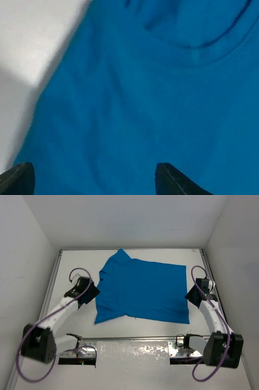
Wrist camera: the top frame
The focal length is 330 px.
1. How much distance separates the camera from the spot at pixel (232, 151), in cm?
roughly 29.9 cm
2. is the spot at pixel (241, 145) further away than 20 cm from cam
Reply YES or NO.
YES
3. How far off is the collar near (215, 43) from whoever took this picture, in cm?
roughly 27.6 cm
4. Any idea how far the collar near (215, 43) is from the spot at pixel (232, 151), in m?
roughly 0.096 m
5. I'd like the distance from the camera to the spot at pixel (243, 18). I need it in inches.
roughly 11.2 in
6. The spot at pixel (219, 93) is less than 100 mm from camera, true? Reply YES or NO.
NO
